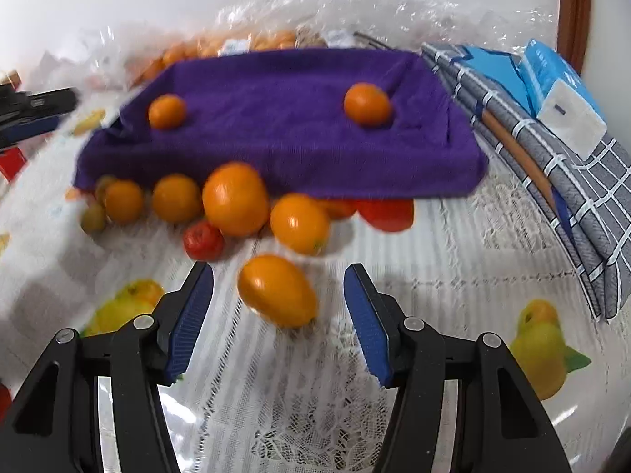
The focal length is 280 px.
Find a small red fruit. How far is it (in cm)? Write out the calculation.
Location: (203, 241)
Edges: (182, 241), (223, 241)
Apparent size = 223 - 182 = 41 px
Real size: about 2.5 cm
Distance from the camera = focal length * real size / apparent size = 280 * 2.5 / 41 = 17.1 cm
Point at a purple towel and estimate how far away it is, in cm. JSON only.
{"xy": [266, 110], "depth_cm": 27.1}
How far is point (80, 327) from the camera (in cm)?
13.5
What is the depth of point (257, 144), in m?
0.176
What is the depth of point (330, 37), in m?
0.336
